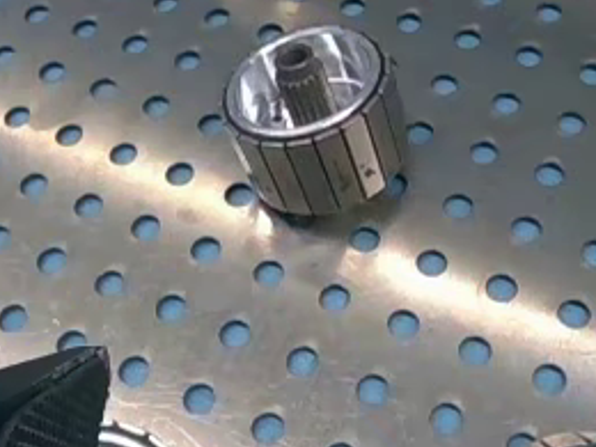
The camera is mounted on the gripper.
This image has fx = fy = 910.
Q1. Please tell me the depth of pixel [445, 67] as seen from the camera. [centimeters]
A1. Approximately 23.4 cm.

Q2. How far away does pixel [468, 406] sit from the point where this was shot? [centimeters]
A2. Maybe 18.4 cm.

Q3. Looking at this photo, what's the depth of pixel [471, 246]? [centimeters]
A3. Around 20.5 cm.

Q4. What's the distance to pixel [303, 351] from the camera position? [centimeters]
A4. Around 19.6 cm.

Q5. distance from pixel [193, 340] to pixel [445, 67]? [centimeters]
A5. About 9.6 cm, straight-line.

